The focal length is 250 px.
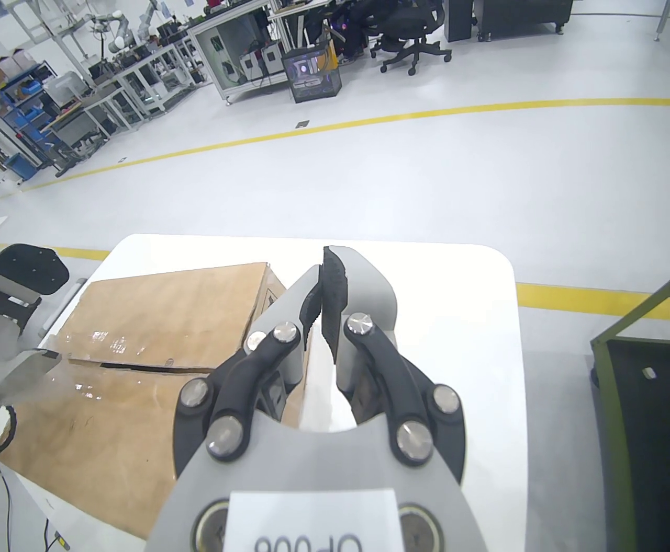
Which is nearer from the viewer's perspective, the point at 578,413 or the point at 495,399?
the point at 495,399

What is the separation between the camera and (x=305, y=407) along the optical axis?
0.336m

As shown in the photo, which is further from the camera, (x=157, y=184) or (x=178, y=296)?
(x=157, y=184)

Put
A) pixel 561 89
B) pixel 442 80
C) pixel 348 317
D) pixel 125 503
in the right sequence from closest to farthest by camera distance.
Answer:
pixel 348 317 → pixel 125 503 → pixel 561 89 → pixel 442 80

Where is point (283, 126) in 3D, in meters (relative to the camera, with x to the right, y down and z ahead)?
(-0.380, -1.360, 2.362)

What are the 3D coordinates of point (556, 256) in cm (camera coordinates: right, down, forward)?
(94.8, -5.1, 95.8)

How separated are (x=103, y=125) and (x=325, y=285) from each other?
614.2cm

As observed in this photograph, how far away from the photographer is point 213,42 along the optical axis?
9.157ft

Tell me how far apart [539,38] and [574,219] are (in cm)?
246.9

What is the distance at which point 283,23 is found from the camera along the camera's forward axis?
93.63 inches

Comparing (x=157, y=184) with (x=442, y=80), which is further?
(x=157, y=184)

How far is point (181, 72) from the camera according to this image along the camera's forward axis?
4.195 m

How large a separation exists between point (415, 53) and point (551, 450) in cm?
311.0

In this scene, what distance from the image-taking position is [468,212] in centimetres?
121.6

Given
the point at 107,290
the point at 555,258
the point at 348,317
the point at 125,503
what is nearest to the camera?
the point at 348,317

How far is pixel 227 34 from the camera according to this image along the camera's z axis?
2.747m

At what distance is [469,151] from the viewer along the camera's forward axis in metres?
1.465

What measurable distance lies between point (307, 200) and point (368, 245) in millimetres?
1228

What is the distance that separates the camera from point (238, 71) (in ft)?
9.827

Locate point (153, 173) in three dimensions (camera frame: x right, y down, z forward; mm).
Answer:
(-1777, -997, 2581)

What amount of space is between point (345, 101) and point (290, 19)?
107.1 centimetres

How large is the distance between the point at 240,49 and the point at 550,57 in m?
3.214

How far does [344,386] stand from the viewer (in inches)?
3.70
